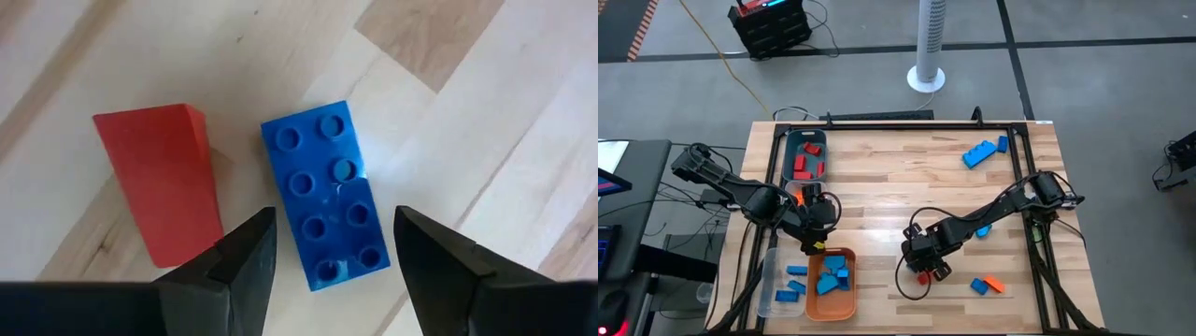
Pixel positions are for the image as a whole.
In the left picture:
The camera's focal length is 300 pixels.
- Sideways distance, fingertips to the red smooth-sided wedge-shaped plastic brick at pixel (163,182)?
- 5.9 centimeters left
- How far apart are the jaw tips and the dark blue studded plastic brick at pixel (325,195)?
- ~1.0 centimeters
